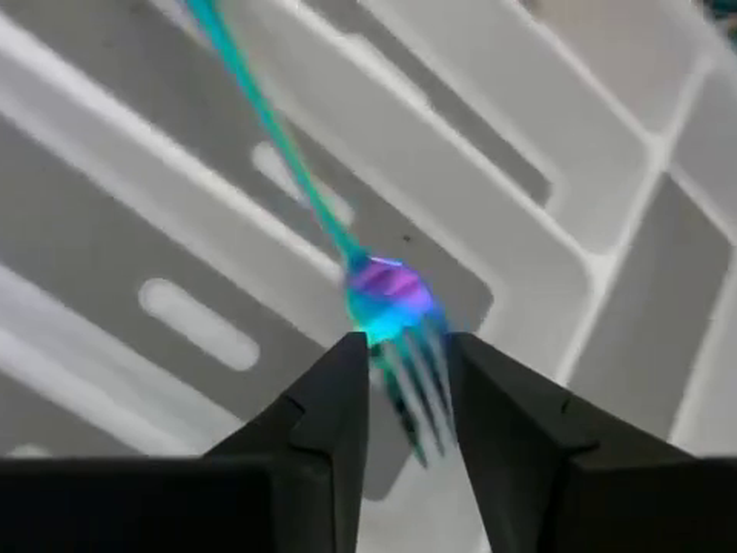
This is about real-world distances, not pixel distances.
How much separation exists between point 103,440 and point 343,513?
0.116 metres

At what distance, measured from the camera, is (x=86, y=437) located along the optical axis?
0.152m

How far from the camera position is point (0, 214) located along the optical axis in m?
0.146

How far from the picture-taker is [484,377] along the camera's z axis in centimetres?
8.2

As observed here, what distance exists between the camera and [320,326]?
0.189m

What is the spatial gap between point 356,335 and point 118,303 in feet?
0.318

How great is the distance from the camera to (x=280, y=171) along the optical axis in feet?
0.606

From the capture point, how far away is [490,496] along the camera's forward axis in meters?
0.080

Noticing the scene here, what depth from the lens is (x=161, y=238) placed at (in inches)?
6.63

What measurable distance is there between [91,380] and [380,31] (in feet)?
0.564

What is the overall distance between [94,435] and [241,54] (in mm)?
141

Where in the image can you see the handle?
(269,114)

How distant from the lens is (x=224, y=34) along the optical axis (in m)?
0.176

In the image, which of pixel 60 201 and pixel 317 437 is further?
pixel 60 201

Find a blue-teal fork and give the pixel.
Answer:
(383, 307)

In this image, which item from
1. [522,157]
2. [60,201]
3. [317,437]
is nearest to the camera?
[317,437]

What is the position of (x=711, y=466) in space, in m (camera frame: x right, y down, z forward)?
(0.027, 0.015, 0.039)

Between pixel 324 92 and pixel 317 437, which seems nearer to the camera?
pixel 317 437

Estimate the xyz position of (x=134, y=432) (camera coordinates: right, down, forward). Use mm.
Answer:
(-76, 50, 158)
